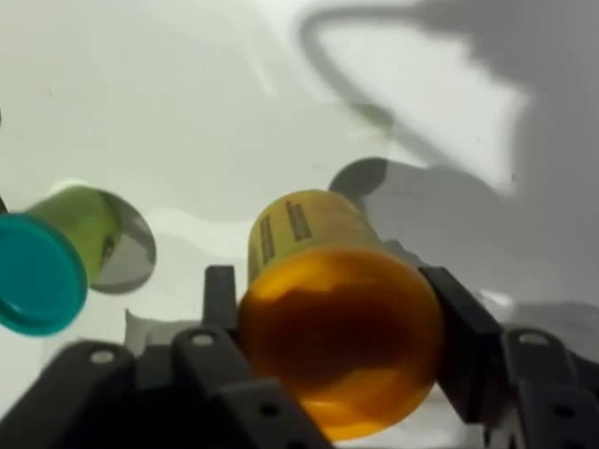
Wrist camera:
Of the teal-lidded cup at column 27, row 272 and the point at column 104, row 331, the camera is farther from the point at column 104, row 331.
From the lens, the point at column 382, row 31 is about 237 millimeters away.
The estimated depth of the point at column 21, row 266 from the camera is 245 millimeters.
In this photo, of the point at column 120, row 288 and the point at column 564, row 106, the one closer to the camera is the point at column 564, row 106.
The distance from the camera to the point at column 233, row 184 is 272 millimeters.
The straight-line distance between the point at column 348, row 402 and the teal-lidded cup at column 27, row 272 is 152 millimeters.
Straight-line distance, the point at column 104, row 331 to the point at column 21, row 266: 80 millimeters.
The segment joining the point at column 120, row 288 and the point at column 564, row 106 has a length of 201 millimeters.
